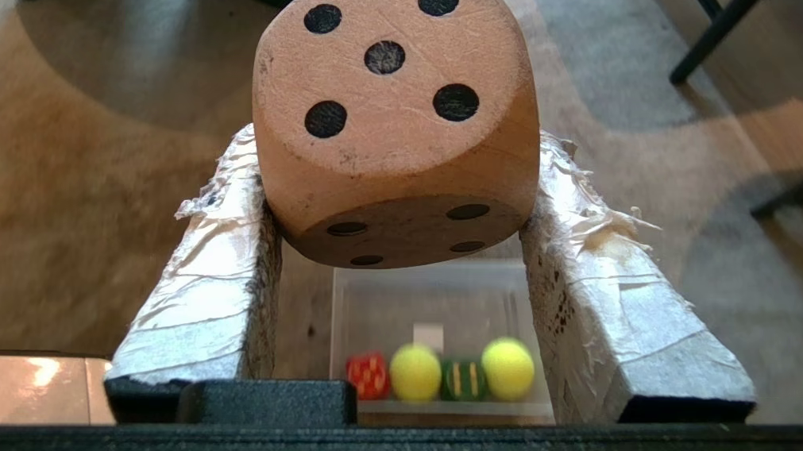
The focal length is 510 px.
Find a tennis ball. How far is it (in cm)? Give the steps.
Position in the image: (506, 358)
Opposite edges: (486, 375), (532, 362)
Apparent span = sqrt((532 - 486)**2 + (375 - 362)**2) = 48 px
Actual span ~ 5.9 cm
Depth = focal length * actual span / apparent span = 510 * 5.9 / 48 = 62.7 cm
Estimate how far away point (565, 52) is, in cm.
93.9
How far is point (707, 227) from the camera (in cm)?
78.4
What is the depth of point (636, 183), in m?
0.817
